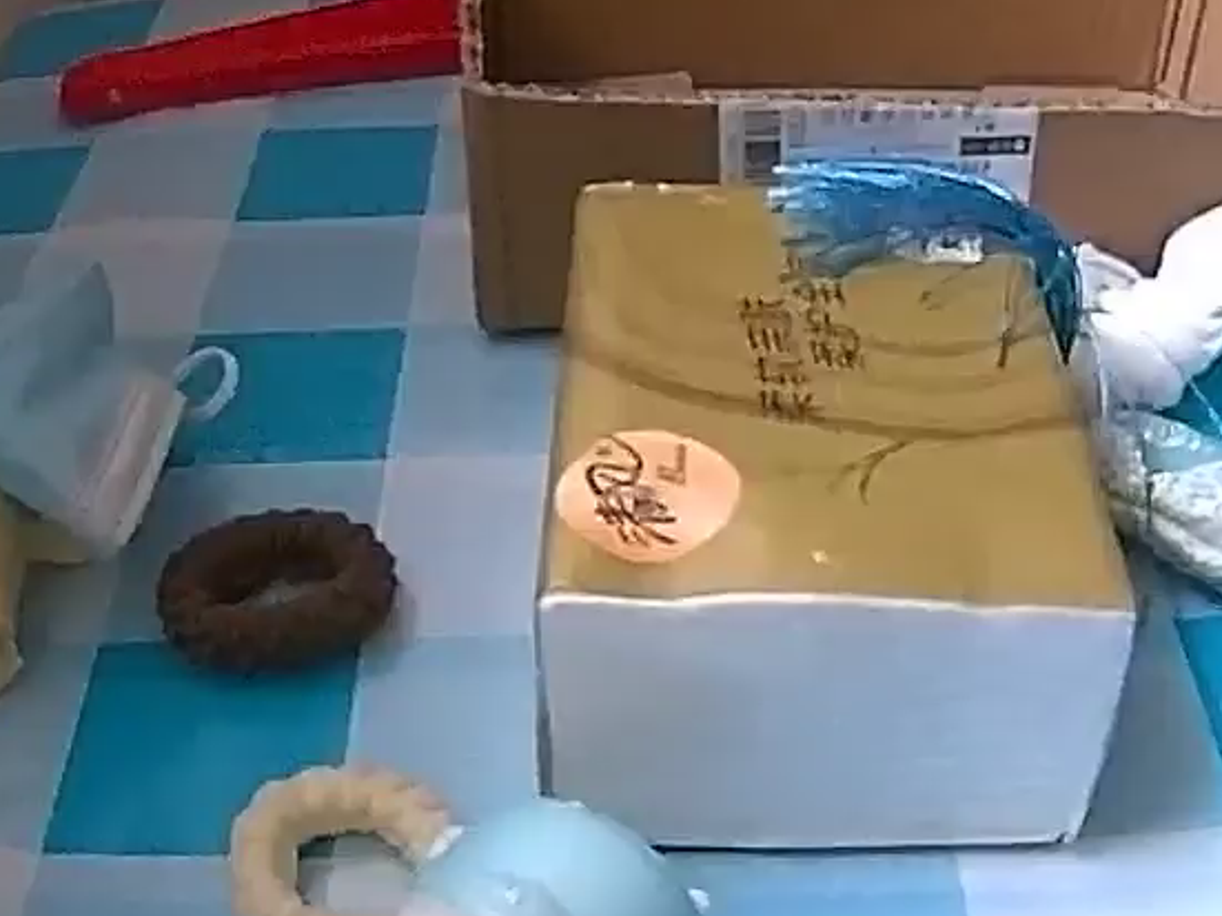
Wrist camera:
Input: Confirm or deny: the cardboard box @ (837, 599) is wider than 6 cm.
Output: yes
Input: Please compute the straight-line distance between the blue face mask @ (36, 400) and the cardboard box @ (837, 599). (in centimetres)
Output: Roughly 16.3 cm.
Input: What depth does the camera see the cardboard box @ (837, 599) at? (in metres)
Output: Depth: 0.249 m.
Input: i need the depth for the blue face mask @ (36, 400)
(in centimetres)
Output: Roughly 31.2 cm.
